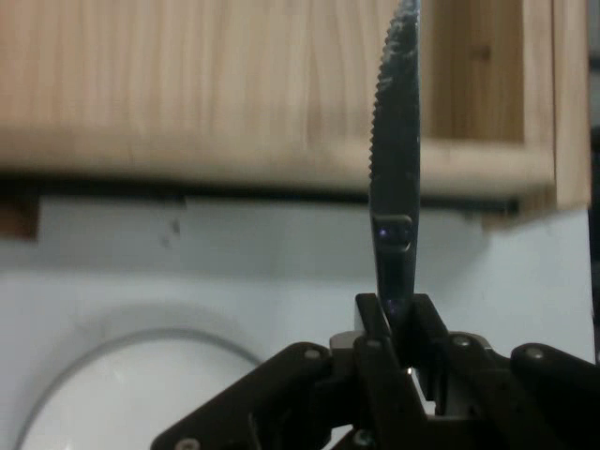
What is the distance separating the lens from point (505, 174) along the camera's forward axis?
269 millimetres

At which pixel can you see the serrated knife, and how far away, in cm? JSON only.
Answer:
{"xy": [397, 169], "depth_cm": 16.6}

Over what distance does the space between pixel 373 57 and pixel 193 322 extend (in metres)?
0.21

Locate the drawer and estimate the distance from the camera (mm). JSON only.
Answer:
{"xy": [282, 159], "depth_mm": 272}

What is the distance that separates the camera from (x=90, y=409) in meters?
0.34

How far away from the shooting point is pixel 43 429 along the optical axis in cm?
33.1

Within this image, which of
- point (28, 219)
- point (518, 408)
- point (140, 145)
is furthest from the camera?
point (28, 219)

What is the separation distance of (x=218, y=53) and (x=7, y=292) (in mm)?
202

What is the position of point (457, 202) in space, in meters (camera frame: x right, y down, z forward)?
(0.091, -0.012, 0.329)

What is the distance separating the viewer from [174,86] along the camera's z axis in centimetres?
37.2

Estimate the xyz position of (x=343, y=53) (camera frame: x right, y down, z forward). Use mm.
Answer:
(28, -113, 375)

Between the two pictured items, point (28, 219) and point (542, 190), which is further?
point (28, 219)

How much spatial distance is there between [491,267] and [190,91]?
22.5cm

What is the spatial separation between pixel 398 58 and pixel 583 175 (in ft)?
0.49

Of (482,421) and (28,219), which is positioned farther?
(28,219)

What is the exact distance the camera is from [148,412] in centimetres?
34.5

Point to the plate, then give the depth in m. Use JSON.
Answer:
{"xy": [121, 384], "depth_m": 0.345}

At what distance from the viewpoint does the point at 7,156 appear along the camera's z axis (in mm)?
270

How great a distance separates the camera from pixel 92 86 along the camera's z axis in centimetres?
37.1

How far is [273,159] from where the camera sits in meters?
0.27
